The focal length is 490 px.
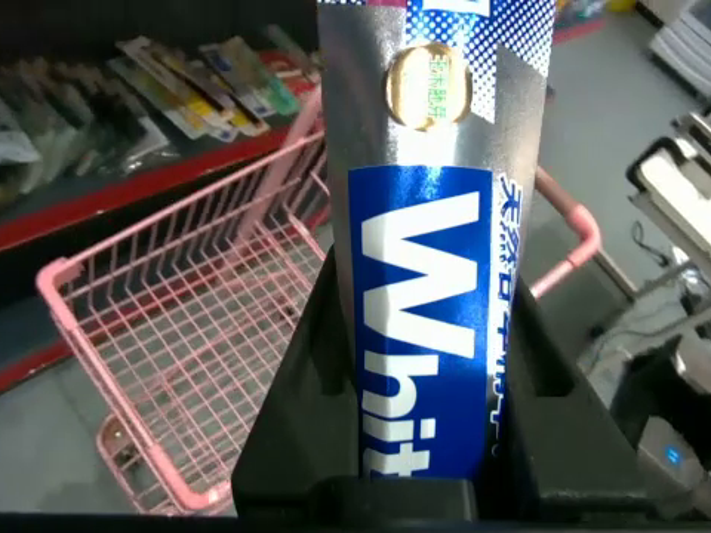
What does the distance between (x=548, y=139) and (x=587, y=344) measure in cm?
107.0

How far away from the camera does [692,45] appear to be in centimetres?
305.7

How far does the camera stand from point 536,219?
1.955 meters

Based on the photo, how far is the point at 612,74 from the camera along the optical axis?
2852mm

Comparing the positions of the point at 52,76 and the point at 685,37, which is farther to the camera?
the point at 685,37

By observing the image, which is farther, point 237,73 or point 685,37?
point 685,37

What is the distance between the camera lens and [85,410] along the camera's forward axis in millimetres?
1122

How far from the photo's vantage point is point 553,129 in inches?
93.36

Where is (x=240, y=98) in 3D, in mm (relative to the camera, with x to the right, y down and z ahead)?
(-246, -358, 1047)

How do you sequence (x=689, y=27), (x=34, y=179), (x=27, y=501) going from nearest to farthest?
1. (x=34, y=179)
2. (x=27, y=501)
3. (x=689, y=27)

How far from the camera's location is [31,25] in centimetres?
85.4

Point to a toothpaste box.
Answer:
(436, 267)

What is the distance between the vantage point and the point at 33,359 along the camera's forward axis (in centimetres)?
107.2

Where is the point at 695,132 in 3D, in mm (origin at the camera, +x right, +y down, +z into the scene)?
(802, -317, 1120)

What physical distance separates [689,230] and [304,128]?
888mm

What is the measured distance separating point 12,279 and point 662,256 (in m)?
2.494

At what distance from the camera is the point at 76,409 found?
111.8cm

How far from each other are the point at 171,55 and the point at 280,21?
31.9cm
